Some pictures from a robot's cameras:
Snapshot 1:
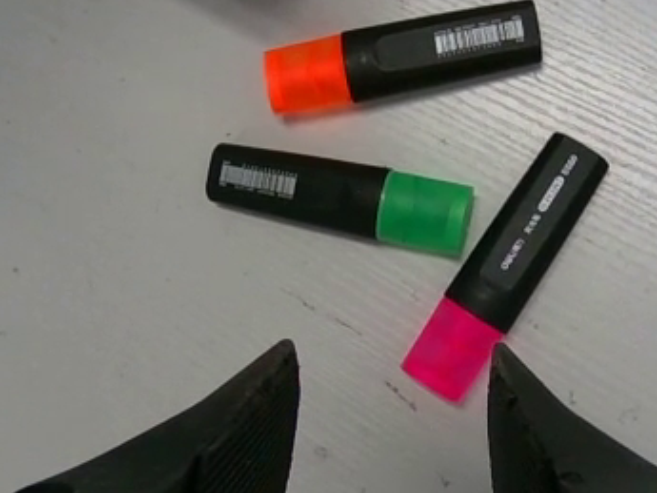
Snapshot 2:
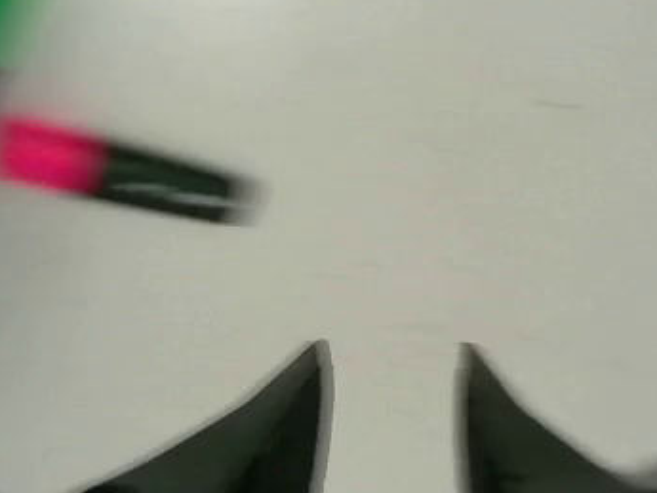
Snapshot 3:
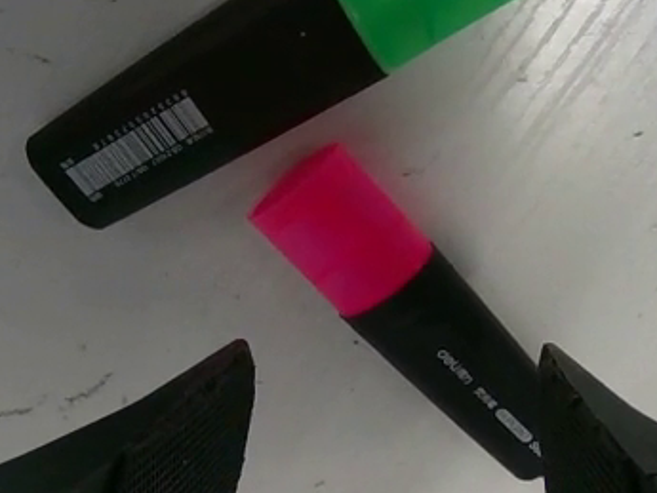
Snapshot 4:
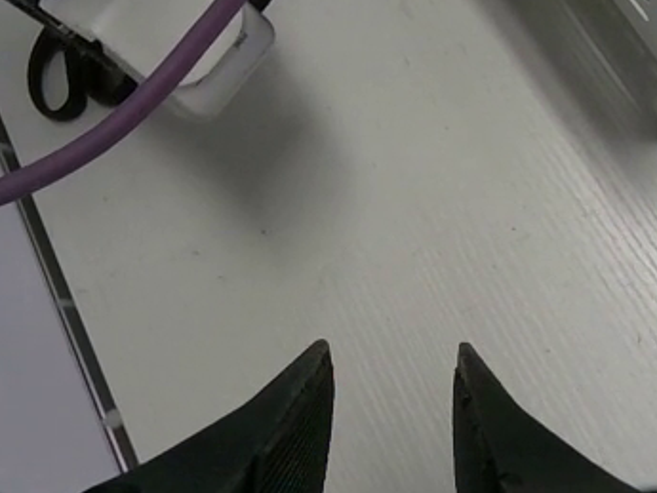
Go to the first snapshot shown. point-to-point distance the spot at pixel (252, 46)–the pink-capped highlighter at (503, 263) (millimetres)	137
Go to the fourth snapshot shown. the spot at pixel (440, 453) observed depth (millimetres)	297
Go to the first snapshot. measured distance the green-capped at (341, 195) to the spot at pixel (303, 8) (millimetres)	81
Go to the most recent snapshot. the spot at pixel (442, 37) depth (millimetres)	334
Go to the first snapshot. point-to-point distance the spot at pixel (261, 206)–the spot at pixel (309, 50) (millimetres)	62
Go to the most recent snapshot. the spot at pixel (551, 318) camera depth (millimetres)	291
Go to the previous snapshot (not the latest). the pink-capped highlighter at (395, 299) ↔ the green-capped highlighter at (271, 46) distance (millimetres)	59
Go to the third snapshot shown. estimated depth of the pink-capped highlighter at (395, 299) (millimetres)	164
